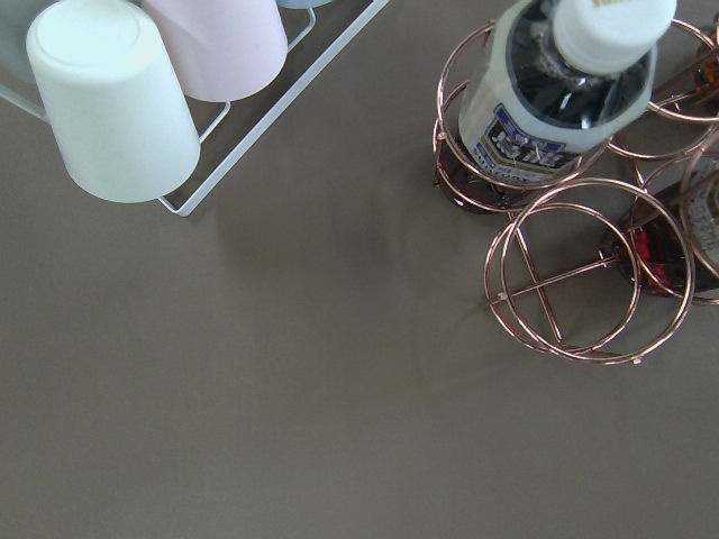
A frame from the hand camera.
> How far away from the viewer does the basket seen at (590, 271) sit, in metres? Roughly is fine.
0.35
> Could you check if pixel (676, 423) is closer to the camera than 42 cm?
yes
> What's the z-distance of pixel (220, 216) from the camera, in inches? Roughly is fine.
15
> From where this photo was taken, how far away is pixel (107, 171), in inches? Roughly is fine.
10
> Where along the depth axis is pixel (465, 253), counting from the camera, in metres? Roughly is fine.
0.36
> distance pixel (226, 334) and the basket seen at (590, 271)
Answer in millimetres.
254
